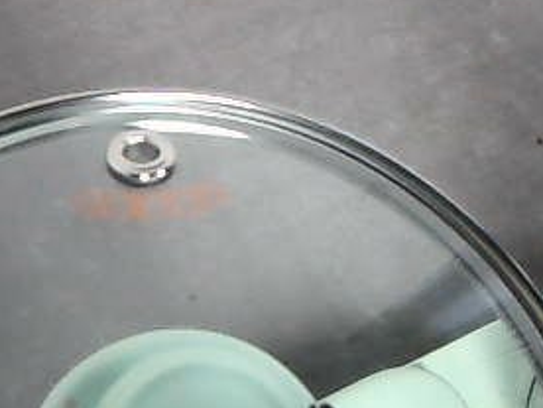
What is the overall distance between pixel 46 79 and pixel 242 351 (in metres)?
0.420

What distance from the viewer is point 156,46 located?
0.525 meters

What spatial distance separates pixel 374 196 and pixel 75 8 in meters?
0.394

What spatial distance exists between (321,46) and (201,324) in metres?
0.198

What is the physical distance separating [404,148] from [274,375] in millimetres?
413

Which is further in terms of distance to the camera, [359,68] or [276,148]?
[359,68]

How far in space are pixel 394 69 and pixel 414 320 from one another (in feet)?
0.541

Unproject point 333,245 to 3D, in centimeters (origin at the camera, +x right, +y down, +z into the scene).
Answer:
(3.1, 2.1, 45.7)

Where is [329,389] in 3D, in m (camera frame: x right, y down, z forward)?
(0.027, 0.087, 0.422)

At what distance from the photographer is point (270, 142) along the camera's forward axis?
0.177 meters

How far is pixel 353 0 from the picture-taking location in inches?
21.93

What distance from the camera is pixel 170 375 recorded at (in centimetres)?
10.9

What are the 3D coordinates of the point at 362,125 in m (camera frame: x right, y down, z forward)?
(0.052, -0.045, 0.519)

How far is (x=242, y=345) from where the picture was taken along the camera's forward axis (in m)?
0.115

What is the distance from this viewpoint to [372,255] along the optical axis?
460mm

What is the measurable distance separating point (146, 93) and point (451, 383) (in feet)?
0.904

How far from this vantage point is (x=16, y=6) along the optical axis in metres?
0.523

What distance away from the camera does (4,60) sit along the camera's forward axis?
0.506 m

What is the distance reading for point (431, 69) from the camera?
1.775 ft

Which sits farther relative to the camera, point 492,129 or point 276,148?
point 492,129
